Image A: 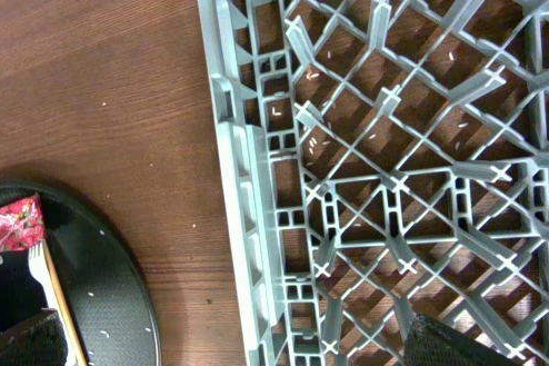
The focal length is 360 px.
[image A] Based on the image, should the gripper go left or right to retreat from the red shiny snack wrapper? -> Right
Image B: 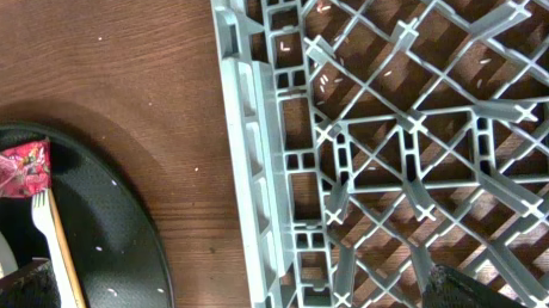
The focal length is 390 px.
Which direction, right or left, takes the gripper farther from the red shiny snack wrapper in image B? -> Right
